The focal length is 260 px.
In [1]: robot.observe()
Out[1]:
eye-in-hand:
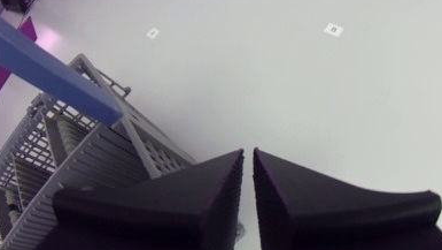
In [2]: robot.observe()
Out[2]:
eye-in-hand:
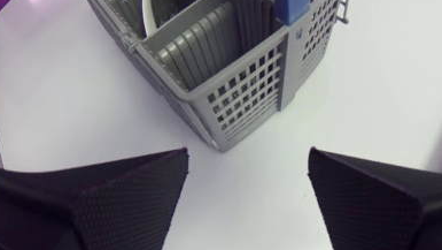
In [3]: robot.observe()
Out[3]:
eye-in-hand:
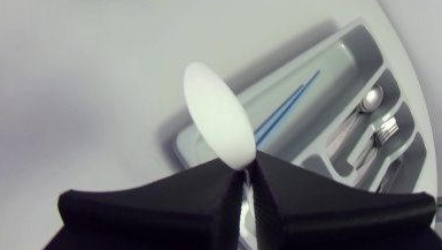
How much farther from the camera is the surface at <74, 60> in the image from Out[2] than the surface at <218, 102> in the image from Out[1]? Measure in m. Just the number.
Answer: 0.052
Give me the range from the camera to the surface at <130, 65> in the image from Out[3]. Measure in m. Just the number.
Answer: 0.245
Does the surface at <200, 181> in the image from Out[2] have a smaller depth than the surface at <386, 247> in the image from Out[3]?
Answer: no
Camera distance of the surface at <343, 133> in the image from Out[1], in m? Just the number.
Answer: 0.203
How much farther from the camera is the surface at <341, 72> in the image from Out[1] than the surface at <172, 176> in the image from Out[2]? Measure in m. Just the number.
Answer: 0.124
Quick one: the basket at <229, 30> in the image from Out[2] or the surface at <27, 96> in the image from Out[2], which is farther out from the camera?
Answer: surface at <27, 96> in the image from Out[2]
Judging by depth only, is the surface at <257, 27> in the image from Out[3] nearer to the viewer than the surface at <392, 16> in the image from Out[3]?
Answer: yes
